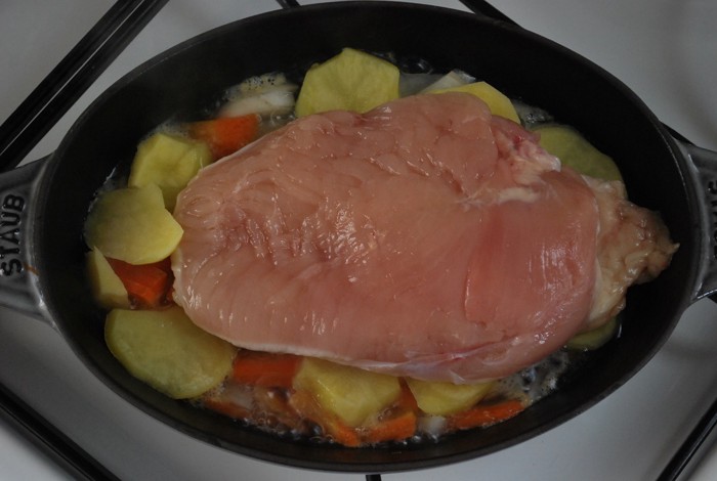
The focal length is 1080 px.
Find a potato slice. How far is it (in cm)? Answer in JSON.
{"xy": [168, 351], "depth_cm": 48.4}
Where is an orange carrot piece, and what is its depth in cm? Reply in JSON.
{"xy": [486, 414], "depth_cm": 49.9}
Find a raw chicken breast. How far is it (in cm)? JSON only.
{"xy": [393, 241], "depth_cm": 46.3}
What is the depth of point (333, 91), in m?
0.536
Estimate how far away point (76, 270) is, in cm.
50.6
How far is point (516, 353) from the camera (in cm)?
47.5
